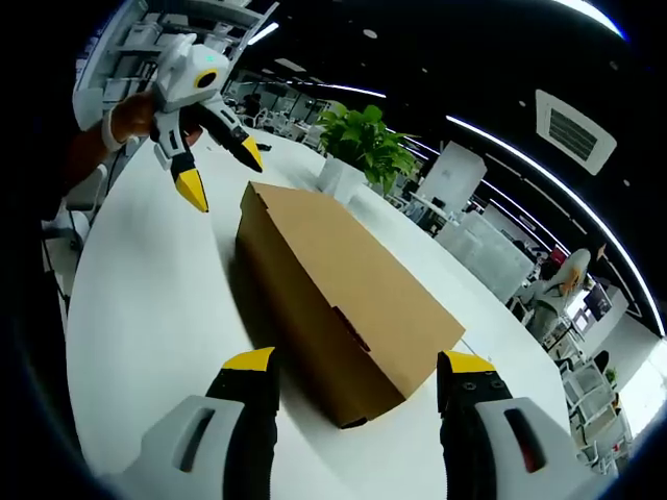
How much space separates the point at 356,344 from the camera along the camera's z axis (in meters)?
0.136

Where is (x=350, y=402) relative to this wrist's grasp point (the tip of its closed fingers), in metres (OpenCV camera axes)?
(-0.010, 0.060, 0.014)

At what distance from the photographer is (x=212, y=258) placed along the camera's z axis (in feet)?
0.815

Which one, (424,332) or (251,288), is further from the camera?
(251,288)

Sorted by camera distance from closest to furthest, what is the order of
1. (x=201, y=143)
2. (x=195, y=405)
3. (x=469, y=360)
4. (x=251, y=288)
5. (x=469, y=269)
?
(x=195, y=405) → (x=469, y=360) → (x=251, y=288) → (x=201, y=143) → (x=469, y=269)

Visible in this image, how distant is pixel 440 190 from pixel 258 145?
525.5 centimetres

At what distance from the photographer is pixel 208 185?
15.16 inches

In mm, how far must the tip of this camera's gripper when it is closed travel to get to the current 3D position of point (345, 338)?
21

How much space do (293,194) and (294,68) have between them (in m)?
6.209

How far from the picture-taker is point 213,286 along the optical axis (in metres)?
0.217

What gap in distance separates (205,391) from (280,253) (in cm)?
14.7

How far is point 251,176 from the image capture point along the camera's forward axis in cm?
53.7

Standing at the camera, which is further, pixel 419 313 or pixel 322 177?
pixel 322 177

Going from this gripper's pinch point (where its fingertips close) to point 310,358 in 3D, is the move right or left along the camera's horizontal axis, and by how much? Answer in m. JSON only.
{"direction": "left", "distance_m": 0.045}

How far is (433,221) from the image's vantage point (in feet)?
13.798

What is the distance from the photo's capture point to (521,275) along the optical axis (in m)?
0.841

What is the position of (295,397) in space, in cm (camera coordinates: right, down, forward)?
(-4.9, 13.2, 16.7)

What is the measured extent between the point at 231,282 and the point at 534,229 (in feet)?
22.024

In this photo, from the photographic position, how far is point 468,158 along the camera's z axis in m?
4.745

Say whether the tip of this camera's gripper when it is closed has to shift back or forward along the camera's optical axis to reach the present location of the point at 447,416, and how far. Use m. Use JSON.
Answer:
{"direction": "back", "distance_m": 0.062}

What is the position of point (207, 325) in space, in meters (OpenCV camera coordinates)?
(-0.140, 0.071, 0.177)

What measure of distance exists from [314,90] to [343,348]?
6695 mm

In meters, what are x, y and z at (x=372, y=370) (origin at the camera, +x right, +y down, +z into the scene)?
(0.015, 0.075, 0.128)

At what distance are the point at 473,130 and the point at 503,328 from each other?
470.8cm

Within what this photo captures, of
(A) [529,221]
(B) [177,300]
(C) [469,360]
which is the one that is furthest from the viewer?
(A) [529,221]

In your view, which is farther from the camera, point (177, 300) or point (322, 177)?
point (322, 177)

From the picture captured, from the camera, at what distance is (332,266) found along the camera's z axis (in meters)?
0.202
